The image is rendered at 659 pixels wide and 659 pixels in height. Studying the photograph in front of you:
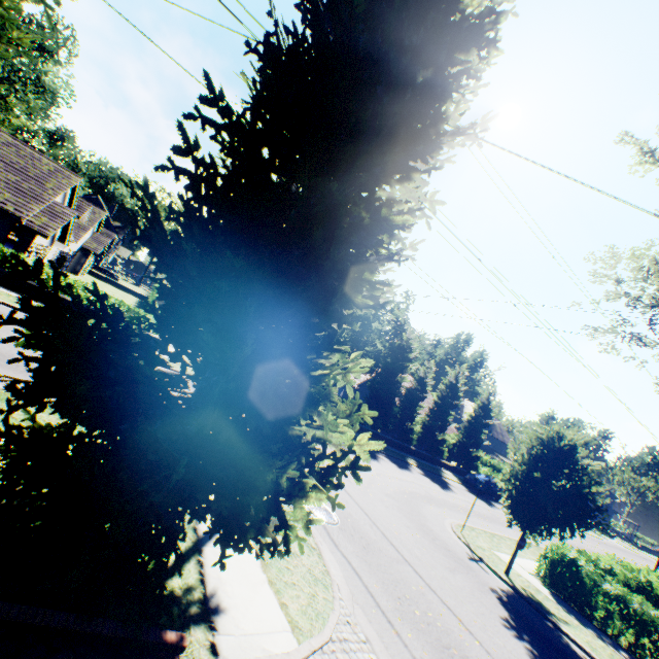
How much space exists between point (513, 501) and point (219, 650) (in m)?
13.1

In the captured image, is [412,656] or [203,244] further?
[412,656]

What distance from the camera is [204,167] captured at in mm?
4414

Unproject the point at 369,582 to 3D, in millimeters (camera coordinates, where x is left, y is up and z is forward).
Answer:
(-933, -5952, 7758)

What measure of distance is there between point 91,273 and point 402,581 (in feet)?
171

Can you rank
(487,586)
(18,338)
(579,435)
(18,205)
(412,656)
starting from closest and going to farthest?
(18,338)
(412,656)
(487,586)
(579,435)
(18,205)

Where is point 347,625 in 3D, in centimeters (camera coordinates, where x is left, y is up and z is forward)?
(-33, -544, 606)

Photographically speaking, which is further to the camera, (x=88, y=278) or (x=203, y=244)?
(x=88, y=278)

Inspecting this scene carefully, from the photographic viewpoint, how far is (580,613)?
502 inches

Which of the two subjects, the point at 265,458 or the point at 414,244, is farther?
the point at 414,244

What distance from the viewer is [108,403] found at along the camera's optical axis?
3539 millimetres

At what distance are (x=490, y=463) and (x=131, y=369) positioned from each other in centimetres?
5768

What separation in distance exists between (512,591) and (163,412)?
1413cm

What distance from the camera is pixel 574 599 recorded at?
42.1ft

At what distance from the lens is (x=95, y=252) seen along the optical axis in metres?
36.8

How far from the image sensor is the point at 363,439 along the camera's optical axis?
471cm

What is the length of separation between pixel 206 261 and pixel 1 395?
6.87m

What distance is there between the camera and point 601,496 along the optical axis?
1137 cm

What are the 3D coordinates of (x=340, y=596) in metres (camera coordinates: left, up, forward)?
(-0.22, -5.46, 6.74)

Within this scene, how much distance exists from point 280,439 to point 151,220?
328 cm

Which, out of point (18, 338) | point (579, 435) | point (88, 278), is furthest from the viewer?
point (88, 278)

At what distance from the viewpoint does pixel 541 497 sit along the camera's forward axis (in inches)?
488

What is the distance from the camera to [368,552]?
9188 millimetres
